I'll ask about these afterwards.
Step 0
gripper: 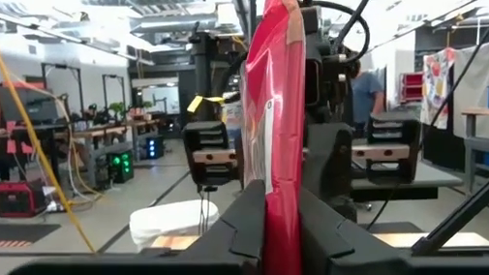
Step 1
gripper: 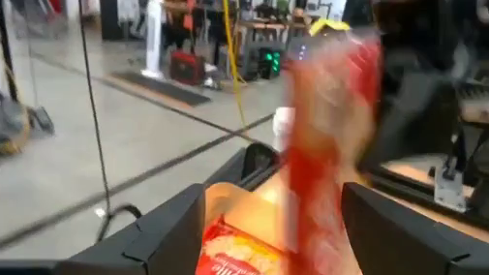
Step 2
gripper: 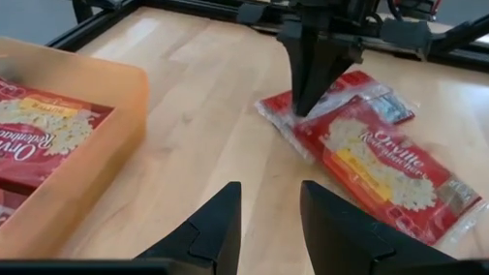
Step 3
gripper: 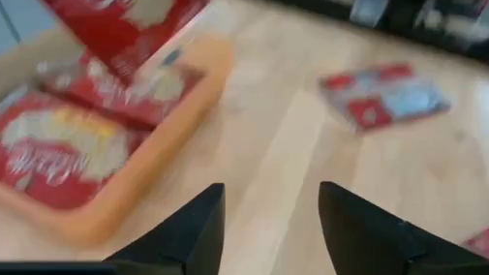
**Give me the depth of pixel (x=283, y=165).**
The camera is separated from pixel (x=283, y=165) by 0.33 m.

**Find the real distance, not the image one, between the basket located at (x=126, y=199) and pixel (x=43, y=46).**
The distance of the basket located at (x=126, y=199) from pixel (x=43, y=46) is about 0.20 m.

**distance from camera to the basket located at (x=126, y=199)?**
From the lens, the basket located at (x=126, y=199) is about 0.25 m away.

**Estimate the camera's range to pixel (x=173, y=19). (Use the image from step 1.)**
Measured from the camera, pixel (x=173, y=19) is 4.37 m away.

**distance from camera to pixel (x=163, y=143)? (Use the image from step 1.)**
Pixel (x=163, y=143) has a depth from the camera of 2.58 m.

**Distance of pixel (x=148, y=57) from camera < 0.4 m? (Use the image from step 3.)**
yep

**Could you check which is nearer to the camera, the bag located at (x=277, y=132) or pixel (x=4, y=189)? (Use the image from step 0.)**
Of the bag located at (x=277, y=132) and pixel (x=4, y=189), the shallower in depth is the bag located at (x=277, y=132).

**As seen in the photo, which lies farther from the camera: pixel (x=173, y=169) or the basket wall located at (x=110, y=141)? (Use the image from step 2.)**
As for pixel (x=173, y=169) and the basket wall located at (x=110, y=141), the farther away is pixel (x=173, y=169).

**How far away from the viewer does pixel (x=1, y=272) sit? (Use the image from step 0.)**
The range from the camera to pixel (x=1, y=272) is 2.29 m.

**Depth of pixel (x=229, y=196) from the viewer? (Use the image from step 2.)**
By my estimate, pixel (x=229, y=196) is 0.09 m from the camera.

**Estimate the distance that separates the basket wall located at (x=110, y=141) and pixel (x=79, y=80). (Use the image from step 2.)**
The basket wall located at (x=110, y=141) and pixel (x=79, y=80) are 0.10 m apart.

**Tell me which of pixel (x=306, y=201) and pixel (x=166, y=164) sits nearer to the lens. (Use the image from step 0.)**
Between pixel (x=306, y=201) and pixel (x=166, y=164), the one closer to the camera is pixel (x=306, y=201).

